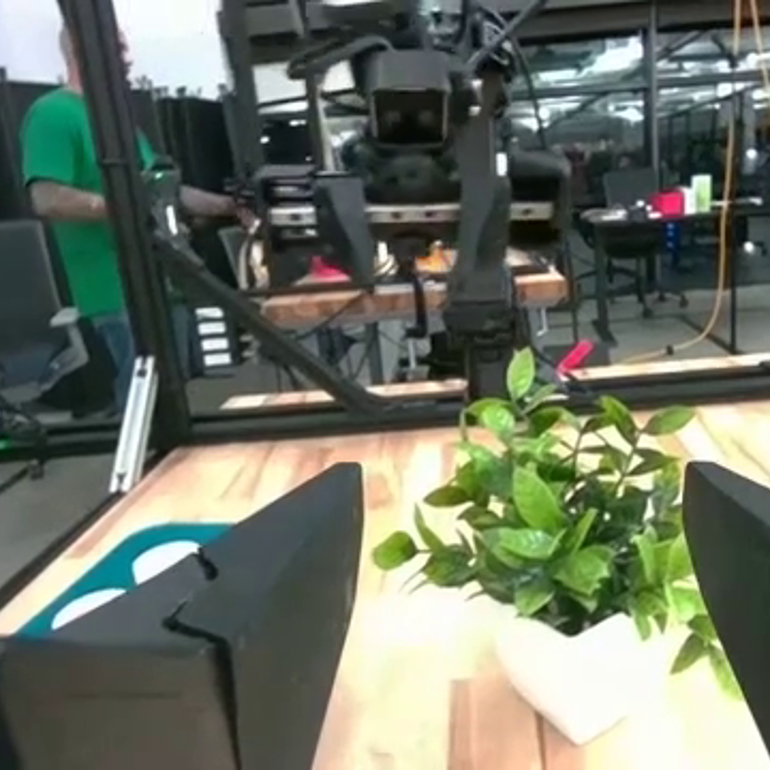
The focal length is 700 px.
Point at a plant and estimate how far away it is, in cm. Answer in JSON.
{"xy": [574, 533], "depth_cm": 30.3}
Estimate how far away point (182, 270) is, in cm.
72.9
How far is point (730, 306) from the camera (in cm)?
433.1
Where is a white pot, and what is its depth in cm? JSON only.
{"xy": [574, 664], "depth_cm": 32.0}
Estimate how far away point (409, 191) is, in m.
0.418
